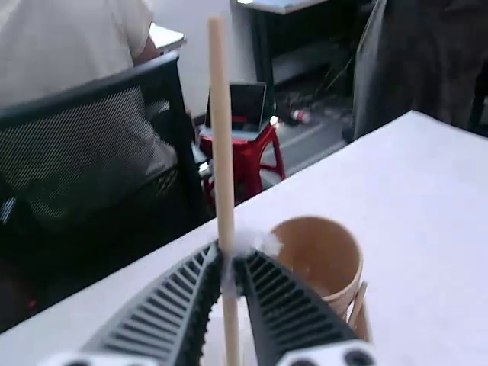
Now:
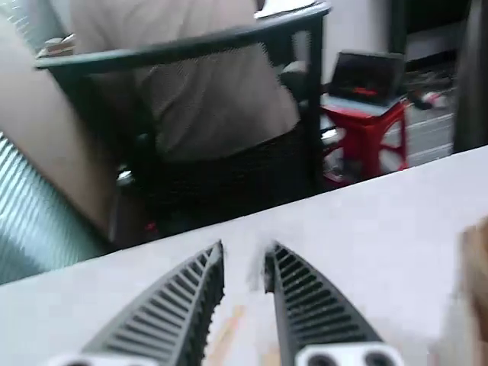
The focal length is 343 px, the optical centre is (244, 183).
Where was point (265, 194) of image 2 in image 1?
[156, 230]
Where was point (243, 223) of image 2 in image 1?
[125, 266]
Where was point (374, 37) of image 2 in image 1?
[243, 67]
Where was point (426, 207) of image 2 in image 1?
[277, 218]
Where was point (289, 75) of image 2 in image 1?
[154, 119]
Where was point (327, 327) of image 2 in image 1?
on the gripper
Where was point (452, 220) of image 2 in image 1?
hidden
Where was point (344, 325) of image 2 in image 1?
on the gripper
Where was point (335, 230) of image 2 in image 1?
hidden
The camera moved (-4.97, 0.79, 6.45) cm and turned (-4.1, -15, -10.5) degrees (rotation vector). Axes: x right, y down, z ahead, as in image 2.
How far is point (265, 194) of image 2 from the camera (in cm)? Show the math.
Same point in image 1: (156, 230)
Lens distortion: small
With the camera's turn undone = (156, 230) rotated by (4.1, 15, 10.5) degrees = (243, 196)
Shift in x = 243 - 265 = -22 px
Pixels from centre = 243 - 244 = -1 px
Depth = (focal length * move right - pixels from centre * move ahead) / shift = (343 * (-4.97) - (-1) * 6.45) / (-22) = (-1704.71 - (-6.45)) / (-22) = -1698.26 / (-22) = 77.2 cm
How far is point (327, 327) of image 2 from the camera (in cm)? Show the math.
Same point in image 1: it moves with the camera, so can't triangulate
Depth ~ 8.6 cm
